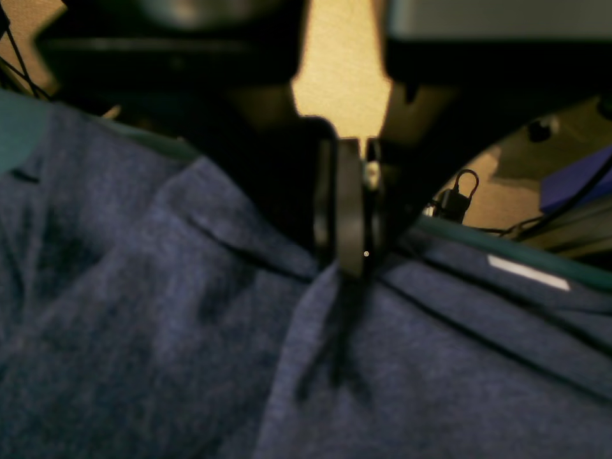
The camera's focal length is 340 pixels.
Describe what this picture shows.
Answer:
A dark gripper reaches down to a rumpled piece of blue-grey cloth lying on a green surface, with a tan floor and some black cables in the background.
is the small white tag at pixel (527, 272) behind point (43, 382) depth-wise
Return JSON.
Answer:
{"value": true}
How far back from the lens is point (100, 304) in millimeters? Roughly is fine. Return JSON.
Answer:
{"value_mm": 105}
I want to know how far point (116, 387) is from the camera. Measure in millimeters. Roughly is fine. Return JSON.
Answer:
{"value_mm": 100}
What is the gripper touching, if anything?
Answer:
Dark blue-grey fabric
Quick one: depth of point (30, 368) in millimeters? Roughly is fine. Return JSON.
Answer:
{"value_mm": 98}
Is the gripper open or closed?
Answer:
The gripper looks closed, with its fingertips together.
